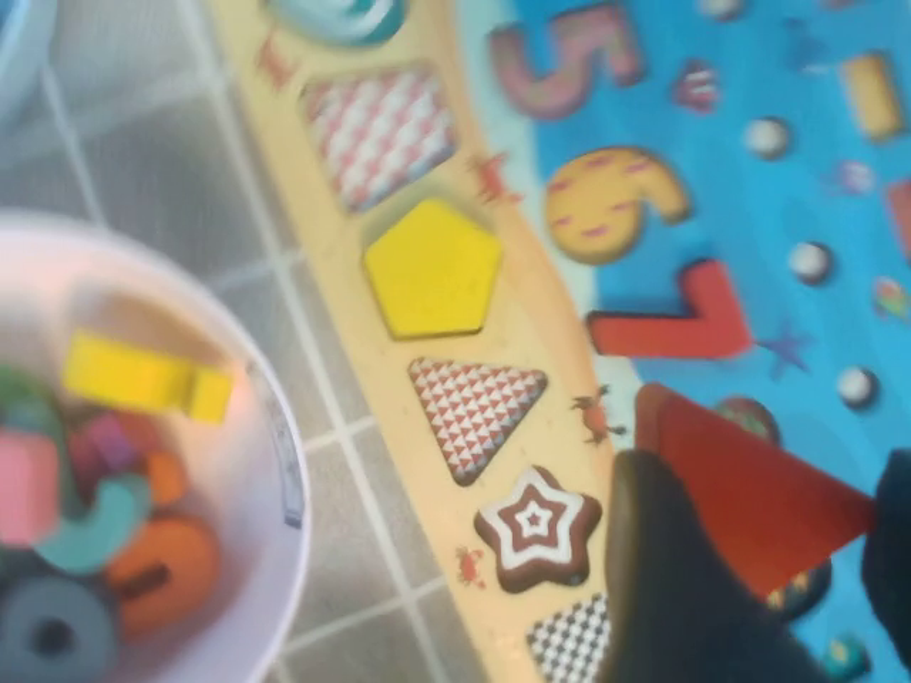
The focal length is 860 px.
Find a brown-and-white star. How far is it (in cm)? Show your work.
Location: (538, 530)
Edge pixels: (497, 575), (588, 497)
Size in the image = √((588 - 497)² + (575 - 497)²) = 120 px
Actual size ≈ 3.3 cm
Depth = focal length × actual size / size in the image = 860 × 3.3 / 120 = 23.6 cm
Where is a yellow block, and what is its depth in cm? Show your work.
Location: (434, 262)
Edge pixels: (428, 199), (440, 334)
Size in the image = √((440 - 428)² + (334 - 199)²) = 136 px
Actual size ≈ 3.5 cm
Depth = focal length × actual size / size in the image = 860 × 3.5 / 136 = 22.1 cm
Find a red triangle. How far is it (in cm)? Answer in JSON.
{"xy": [776, 515], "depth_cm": 11.7}
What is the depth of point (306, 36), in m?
0.224
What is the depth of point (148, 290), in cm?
20.8
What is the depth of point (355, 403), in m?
0.230
